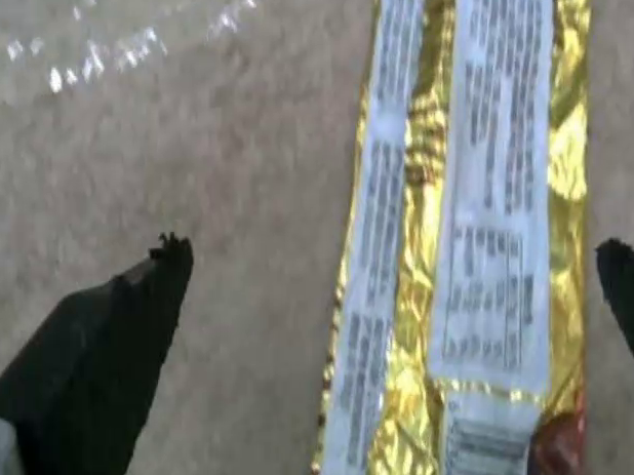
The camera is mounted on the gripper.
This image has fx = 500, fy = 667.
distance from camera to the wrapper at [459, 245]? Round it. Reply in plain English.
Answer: 0.14 m or so.
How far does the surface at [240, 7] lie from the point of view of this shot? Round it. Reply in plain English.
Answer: 0.18 m from the camera.
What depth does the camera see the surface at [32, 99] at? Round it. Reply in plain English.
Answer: 0.19 m or so.
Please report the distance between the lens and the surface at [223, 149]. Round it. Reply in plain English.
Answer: Roughly 0.17 m from the viewpoint.
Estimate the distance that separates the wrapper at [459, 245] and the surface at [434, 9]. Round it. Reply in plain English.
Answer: About 0.06 m apart.
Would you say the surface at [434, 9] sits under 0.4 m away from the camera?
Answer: yes
